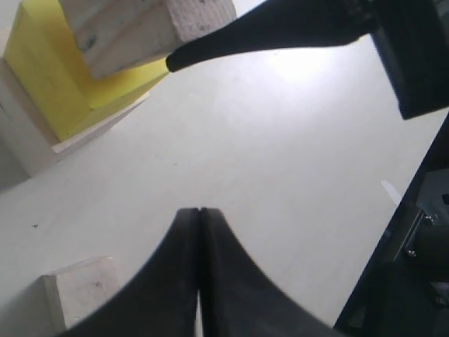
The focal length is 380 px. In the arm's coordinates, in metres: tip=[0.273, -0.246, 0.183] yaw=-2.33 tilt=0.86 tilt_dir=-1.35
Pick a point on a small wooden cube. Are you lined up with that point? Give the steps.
Small wooden cube: at (78, 288)
Going straight down, the gripper lands at: (50, 251)
Error right in the picture ≈ 0.011 m
Error up in the picture ≈ -0.024 m
Picture right, in the arm's axes = (cos(yaw), sin(yaw)) = (cos(-2.33), sin(-2.33)) = (-0.688, -0.725)
Picture up, in the arm's axes = (-sin(yaw), cos(yaw)) = (0.725, -0.688)
Move = error right × picture right + error up × picture up = 0.011 × (-0.688, -0.725) + (-0.024) × (0.725, -0.688) = (-0.025, 0.009) m
New position = tip + move = (0.273, -0.246) + (-0.025, 0.009) = (0.248, -0.237) m
Distance to move = √((-0.025)² + 0.009²) = 0.027 m
Lined up (within 0.02 m)? 0.027 ≥ 0.02, so no
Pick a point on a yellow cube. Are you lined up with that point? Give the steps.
Yellow cube: at (42, 54)
Going straight down, the gripper lands at: (50, 251)
Error right in the picture ≈ -0.043 m
Error up in the picture ≈ 0.089 m
Picture right, in the arm's axes = (cos(yaw), sin(yaw)) = (cos(-2.33), sin(-2.33)) = (-0.688, -0.725)
Picture up, in the arm's axes = (-sin(yaw), cos(yaw)) = (0.725, -0.688)
Move = error right × picture right + error up × picture up = -0.043 × (-0.688, -0.725) + 0.089 × (0.725, -0.688) = (0.094, -0.030) m
New position = tip + move = (0.273, -0.246) + (0.094, -0.030) = (0.367, -0.276) m
Distance to move = √(0.094² + (-0.030)²) = 0.099 m
Lined up (within 0.02 m)? 0.099 ≥ 0.02, so no
